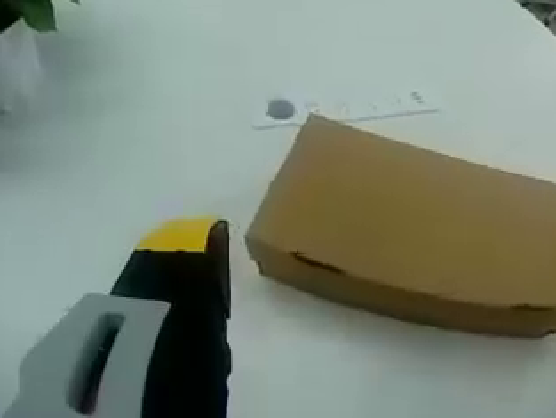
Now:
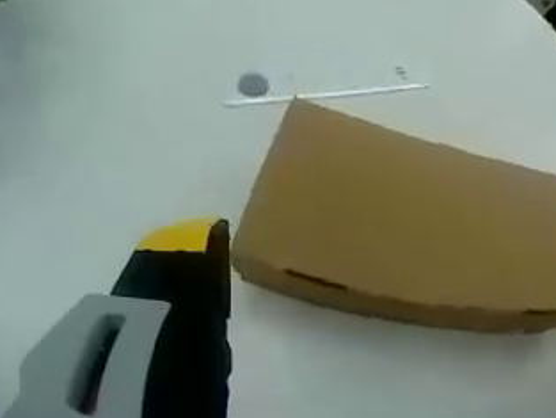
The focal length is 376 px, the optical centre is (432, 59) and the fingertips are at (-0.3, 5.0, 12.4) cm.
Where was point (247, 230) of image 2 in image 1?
[260, 221]
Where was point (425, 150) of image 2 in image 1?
[430, 160]
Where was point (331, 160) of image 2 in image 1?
[338, 165]
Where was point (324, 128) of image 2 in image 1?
[336, 141]
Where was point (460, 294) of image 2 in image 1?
[456, 286]
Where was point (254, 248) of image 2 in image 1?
[265, 233]
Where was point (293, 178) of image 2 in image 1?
[306, 183]
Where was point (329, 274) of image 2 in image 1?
[331, 260]
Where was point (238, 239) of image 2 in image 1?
[252, 229]
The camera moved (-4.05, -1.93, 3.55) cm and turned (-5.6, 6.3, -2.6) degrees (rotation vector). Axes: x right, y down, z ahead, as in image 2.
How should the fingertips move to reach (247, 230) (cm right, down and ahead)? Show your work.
In image 1: (260, 221)
Lens distortion: large, but it mostly cancels out here
Corrected for the turn = (260, 221) rotated by (5.6, -6.3, 2.6) degrees = (208, 178)
Parallax in y = 178 - 230 = -52 px
Pixels from centre = 178 - 59 = 119 px
Depth = (focal length * move down - pixels from centre * move ahead) / parallax = (376 * (-1.93) - 119 * 3.55) / (-52) = (-725.68 - 422.45) / (-52) = -1148.13 / (-52) = 22.1 cm
Right of the camera ≈ -13.0 cm
Down from the camera ≈ 12.0 cm
Offset = (right, down, depth) - fingertips = (-13.0, 12.0, 22.1) - (-0.3, 5.0, 12.4) = (-12.7, 7.0, 9.7) cm
Between the fingers? no
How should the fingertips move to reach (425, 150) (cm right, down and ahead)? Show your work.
In image 1: (430, 160)
Lens distortion: small
Corrected for the turn = (430, 160) rotated by (5.6, -6.3, 2.6) degrees = (385, 121)
Parallax in x = 385 - 425 = -40 px
Pixels from centre = 385 - 432 = -47 px
Depth = (focal length * move right - pixels from centre * move ahead) / parallax = (376 * (-4.05) - (-47) * 3.55) / (-40) = (-1522.8 - (-166.85)) / (-40) = -1355.95 / (-40) = 33.9 cm
Right of the camera ≈ -0.6 cm
Down from the camera ≈ 8.4 cm
Offset = (right, down, depth) - fingertips = (-0.6, 8.4, 33.9) - (-0.3, 5.0, 12.4) = (-0.3, 3.4, 21.5) cm
Between the fingers? no
